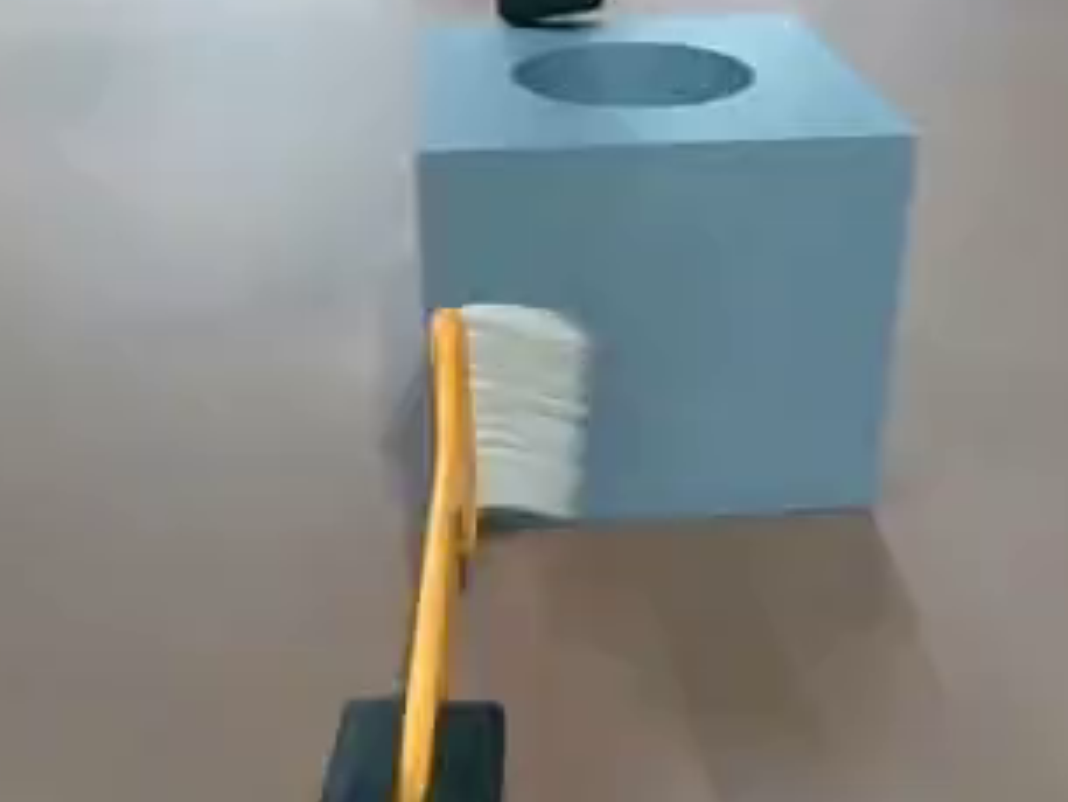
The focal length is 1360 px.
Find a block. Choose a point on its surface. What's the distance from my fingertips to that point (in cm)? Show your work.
Where the fingertips would meet: pixel (434, 788), depth ≈ 15.6 cm
Block: pixel (688, 183), depth ≈ 23.5 cm
Ahead = object depth − fingertip depth = 23.5 − 15.6 = 7.9 cm
Right of the fingertips ≈ 3.9 cm
Down from the fingertips ≈ -7.7 cm
Straight-line distance = √(ahead² + right² + down²) = √(7.9² + 3.9² + (-7.7)²) = 11.7 cm
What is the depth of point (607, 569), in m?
0.255
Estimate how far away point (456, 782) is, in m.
0.130
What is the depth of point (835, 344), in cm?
25.2
